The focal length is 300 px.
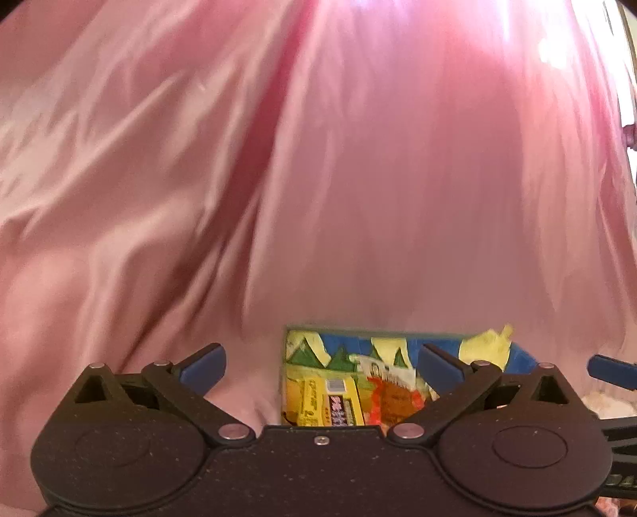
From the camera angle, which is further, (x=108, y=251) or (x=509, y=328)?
(x=509, y=328)

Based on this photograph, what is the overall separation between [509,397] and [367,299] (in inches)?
12.57

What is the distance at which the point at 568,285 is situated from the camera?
1.426 ft

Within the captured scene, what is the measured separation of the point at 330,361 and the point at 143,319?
23.0 cm

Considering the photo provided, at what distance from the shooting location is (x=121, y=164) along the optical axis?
246 millimetres

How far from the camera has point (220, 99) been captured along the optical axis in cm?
29.5

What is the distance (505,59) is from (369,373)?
59.6 centimetres

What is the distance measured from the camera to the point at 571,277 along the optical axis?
0.427 meters

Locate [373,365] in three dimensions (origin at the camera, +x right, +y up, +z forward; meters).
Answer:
(0.067, -0.119, 0.373)

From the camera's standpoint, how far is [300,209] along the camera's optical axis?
1.023 feet

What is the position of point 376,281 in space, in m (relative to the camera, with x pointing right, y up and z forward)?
(0.073, -0.010, 0.389)

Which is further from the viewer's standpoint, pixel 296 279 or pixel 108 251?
pixel 296 279

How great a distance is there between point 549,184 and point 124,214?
0.641 meters

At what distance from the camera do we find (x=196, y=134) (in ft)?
0.974

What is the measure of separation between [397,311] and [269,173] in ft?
0.871

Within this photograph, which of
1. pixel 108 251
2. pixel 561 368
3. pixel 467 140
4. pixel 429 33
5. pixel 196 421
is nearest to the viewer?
pixel 196 421

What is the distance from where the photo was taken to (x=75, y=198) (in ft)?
0.667

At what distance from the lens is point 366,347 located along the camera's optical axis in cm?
39.2

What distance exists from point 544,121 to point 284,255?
0.515m

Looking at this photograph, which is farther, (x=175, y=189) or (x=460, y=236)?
(x=460, y=236)

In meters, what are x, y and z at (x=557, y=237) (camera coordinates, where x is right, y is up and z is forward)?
(0.440, 0.069, 0.423)

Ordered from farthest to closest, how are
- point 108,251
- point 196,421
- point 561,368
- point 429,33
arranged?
point 561,368
point 429,33
point 108,251
point 196,421

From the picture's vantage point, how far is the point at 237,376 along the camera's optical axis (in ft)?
1.040
